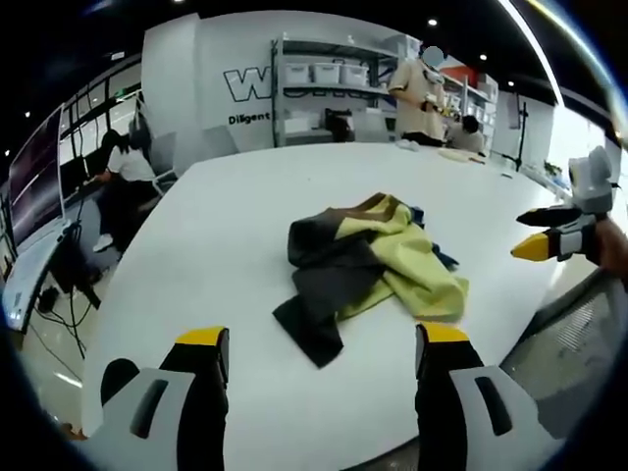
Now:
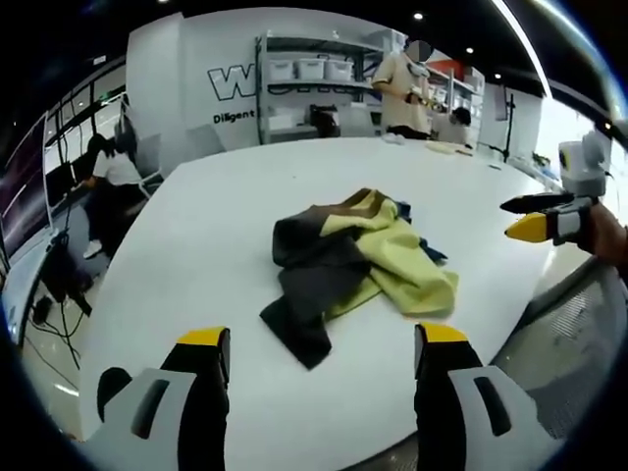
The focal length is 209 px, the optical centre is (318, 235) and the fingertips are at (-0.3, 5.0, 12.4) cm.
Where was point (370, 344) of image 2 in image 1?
[381, 345]
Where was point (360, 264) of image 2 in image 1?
[374, 267]
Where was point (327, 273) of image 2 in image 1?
[342, 274]
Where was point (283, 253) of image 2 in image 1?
[298, 253]
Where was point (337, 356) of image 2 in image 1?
[348, 356]
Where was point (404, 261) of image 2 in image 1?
[417, 265]
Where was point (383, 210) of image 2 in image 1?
[397, 215]
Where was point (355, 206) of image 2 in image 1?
[370, 210]
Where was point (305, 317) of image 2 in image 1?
[321, 316]
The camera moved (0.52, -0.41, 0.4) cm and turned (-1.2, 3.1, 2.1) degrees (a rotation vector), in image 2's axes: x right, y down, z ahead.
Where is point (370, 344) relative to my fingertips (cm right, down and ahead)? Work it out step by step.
Match in image 1: (381, 345)
Lens distortion: too large to triangulate
Depth by eye ~ 18.7 cm
Right of the camera ~ 5.3 cm
Down from the camera ~ 11.1 cm
From the fingertips = (right, down, depth) - fingertips = (5.3, 11.1, 18.7) - (-0.3, 5.0, 12.4) = (5.6, 6.1, 6.3) cm
Between the fingers? no
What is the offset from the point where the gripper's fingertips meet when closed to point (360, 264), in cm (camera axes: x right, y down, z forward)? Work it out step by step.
Match in image 1: (374, 267)
Lens distortion: small
Corrected for the turn = (374, 267) rotated by (1.2, -3.1, -2.1) degrees = (363, 260)
Disparity in y = 260 - 264 = -4 px, too small to triangulate
Depth by eye ~ 24.6 cm
Right of the camera = (x - centre x) * depth / focal length = (360 - 318) * 24.6 / 209 = 4.9 cm
Down from the camera = (y - centre y) * depth / focal length = (264 - 235) * 24.6 / 209 = 3.4 cm
From the fingertips = (right, down, depth) - fingertips = (4.9, 3.4, 24.6) - (-0.3, 5.0, 12.4) = (5.2, -1.6, 12.2) cm
Between the fingers? no
